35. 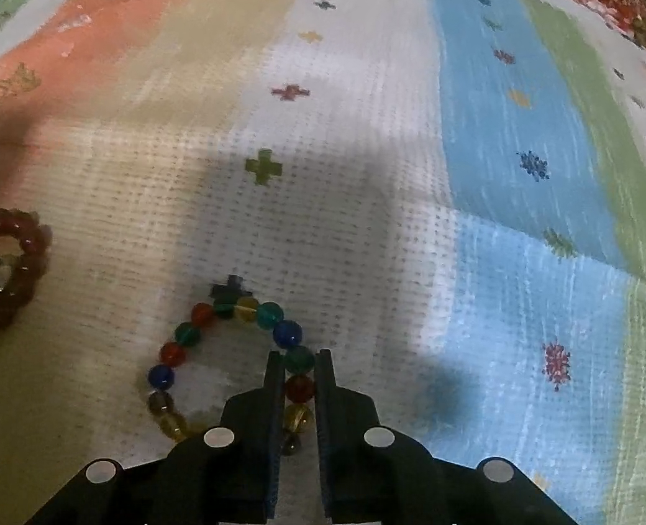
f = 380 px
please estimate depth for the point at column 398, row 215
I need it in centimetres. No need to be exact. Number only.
15
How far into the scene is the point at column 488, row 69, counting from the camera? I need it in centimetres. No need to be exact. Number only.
23
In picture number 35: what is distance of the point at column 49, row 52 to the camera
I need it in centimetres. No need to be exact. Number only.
19
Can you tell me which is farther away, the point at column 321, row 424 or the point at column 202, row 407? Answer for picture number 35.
point at column 202, row 407
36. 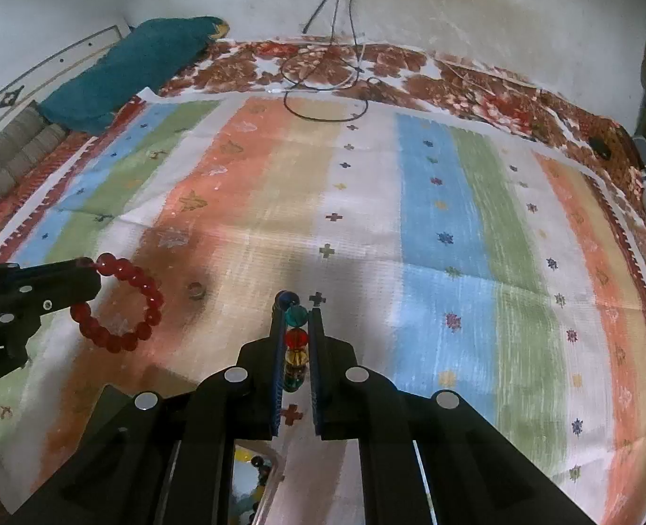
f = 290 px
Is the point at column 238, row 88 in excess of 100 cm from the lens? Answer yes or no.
no
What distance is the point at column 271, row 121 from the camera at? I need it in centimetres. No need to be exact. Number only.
49
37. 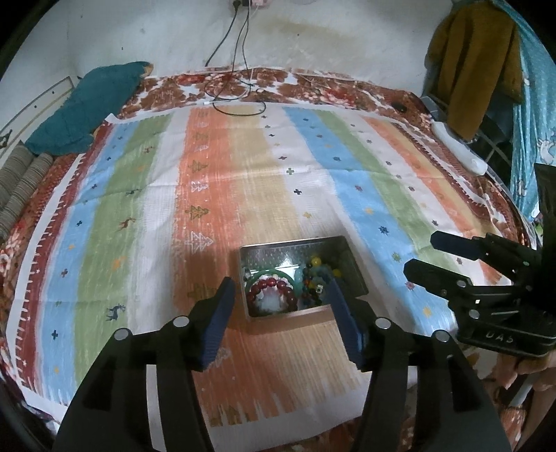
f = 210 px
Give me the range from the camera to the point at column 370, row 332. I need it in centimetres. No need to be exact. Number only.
7
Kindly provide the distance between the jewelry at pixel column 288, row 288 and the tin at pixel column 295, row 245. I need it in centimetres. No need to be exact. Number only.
6
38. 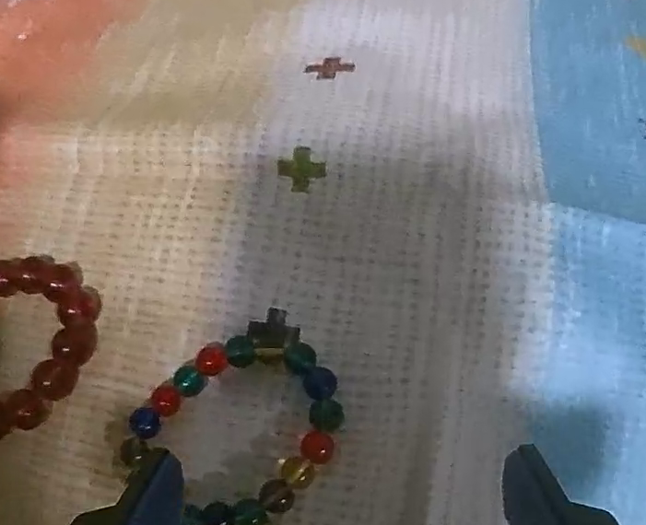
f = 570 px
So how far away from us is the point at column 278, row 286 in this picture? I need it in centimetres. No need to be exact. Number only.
18
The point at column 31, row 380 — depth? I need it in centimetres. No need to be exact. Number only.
17
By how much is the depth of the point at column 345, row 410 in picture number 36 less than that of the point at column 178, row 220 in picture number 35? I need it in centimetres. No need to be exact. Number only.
8
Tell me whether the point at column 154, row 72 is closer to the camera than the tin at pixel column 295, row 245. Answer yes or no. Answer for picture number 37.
no
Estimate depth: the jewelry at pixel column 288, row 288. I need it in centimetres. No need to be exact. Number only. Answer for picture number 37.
28
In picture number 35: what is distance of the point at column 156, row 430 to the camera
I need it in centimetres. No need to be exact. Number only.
12
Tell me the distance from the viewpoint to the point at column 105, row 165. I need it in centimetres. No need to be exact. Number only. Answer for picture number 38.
20
